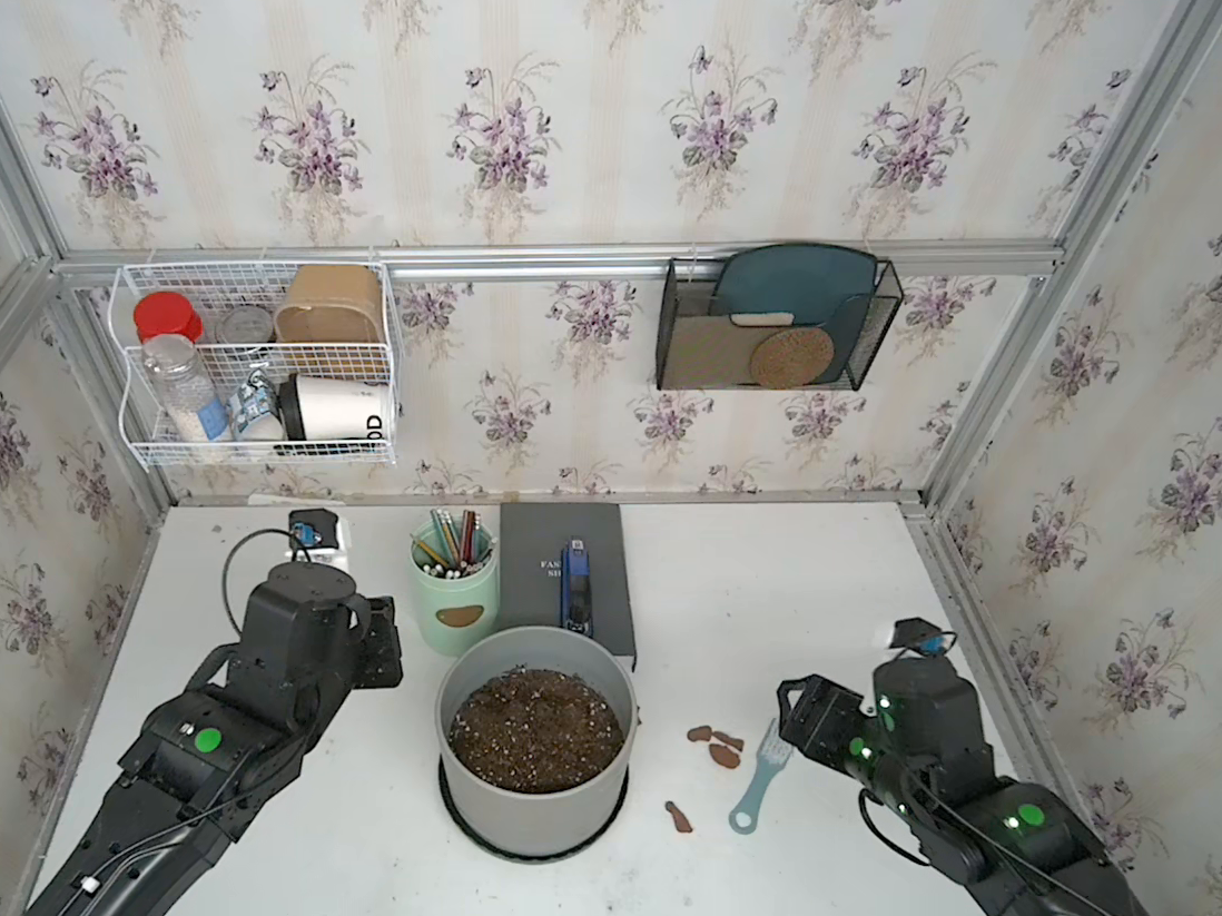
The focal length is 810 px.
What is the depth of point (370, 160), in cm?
90.5
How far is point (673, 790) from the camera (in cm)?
93.2
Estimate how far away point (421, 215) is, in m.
0.952
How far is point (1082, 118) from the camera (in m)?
0.873
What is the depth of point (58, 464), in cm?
101.2
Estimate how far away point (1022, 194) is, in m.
0.930
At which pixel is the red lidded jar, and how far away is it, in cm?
(161, 313), 93.2 cm
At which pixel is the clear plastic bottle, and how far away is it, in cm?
(181, 397), 92.2 cm
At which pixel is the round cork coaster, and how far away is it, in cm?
(785, 360), 99.2 cm
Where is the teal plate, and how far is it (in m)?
(824, 286), 0.950 m
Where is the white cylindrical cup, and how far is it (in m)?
(311, 410), 0.942 m
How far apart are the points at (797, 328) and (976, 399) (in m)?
0.359
